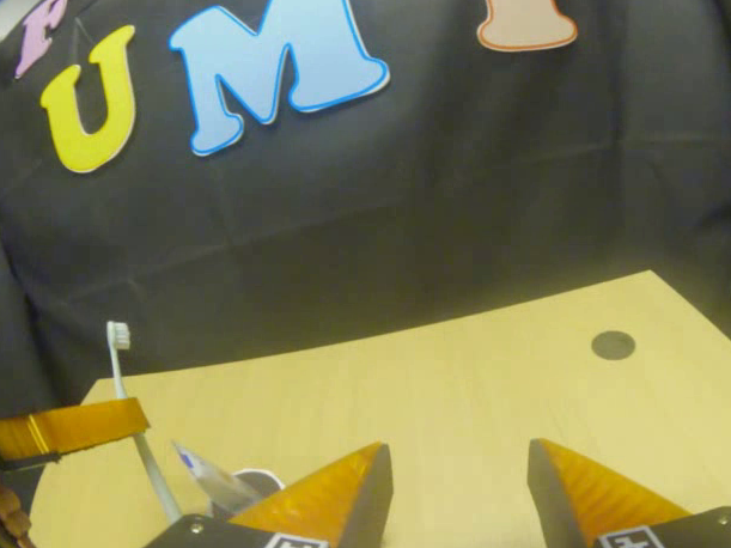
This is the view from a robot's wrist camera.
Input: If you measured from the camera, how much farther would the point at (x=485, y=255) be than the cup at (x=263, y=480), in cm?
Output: Around 27.2 cm, I think.
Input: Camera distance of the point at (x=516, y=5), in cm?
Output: Depth: 38.6 cm.
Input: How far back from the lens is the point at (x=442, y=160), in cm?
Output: Roughly 50.7 cm from the viewpoint.
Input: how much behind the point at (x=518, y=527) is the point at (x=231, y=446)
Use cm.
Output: That's about 20.0 cm.
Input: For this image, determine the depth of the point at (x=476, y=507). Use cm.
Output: I'd estimate 27.2 cm.
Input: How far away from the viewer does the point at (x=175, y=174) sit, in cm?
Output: It's 58.0 cm away.
